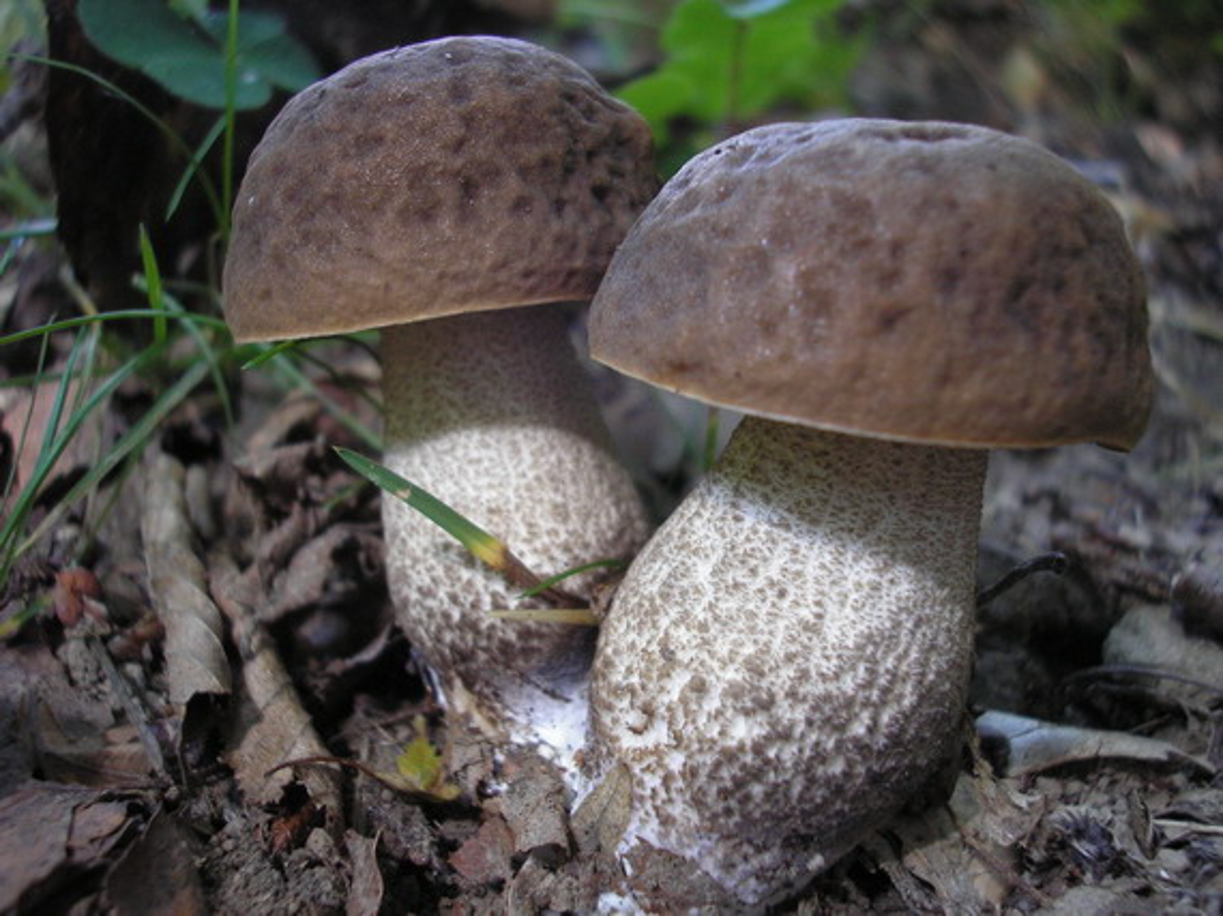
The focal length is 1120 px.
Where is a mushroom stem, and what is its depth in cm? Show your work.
Location: (790, 651)
Edges: (691, 857), (893, 445)
Apparent span = √((893 - 691)² + (857 - 445)²) = 459 px
Real span ≈ 5.8 cm
Depth = focal length × real span / apparent span = 1120 × 5.8 / 459 = 14.2 cm
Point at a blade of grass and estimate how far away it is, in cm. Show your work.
Location: (451, 524)
Edges: (337, 447), (571, 601)
Apparent span = √((571 - 337)² + (601 - 447)²) = 280 px
Real span ≈ 3.8 cm
Depth = focal length × real span / apparent span = 1120 × 3.8 / 280 = 15.2 cm
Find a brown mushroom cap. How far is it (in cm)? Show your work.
Location: (887, 288)
Edges: (616, 258), (1144, 318)
Apparent span = √((1144 - 616)² + (318 - 258)²) = 531 px
Real span ≈ 5.6 cm
Depth = focal length × real span / apparent span = 1120 × 5.6 / 531 = 11.8 cm
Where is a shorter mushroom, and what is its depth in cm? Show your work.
Location: (842, 462)
Edges: (713, 874), (951, 127)
Apparent span = √((951 - 713)² + (874 - 127)²) = 784 px
Real span ≈ 9.3 cm
Depth = focal length × real span / apparent span = 1120 × 9.3 / 784 = 13.3 cm
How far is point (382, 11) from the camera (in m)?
0.237
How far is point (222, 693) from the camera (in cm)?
15.8
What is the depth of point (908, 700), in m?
0.141
